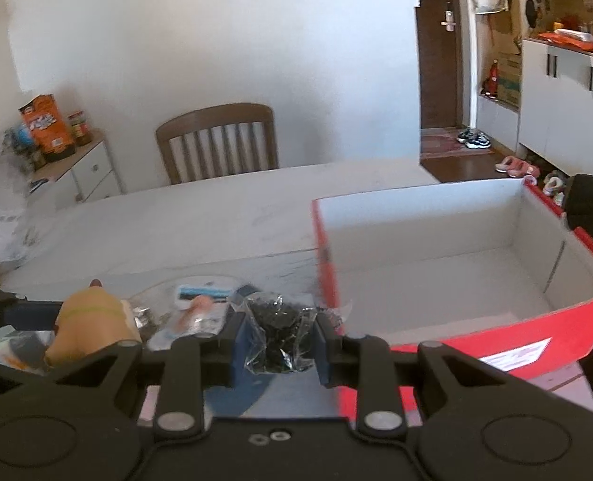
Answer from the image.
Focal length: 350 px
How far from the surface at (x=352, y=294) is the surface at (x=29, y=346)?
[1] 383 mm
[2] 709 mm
[1]
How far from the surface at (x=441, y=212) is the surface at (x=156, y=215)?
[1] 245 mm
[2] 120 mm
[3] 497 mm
[3]
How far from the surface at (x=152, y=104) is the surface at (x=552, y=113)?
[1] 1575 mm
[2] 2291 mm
[2]
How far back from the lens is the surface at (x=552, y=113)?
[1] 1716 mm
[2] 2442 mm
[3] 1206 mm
[1]
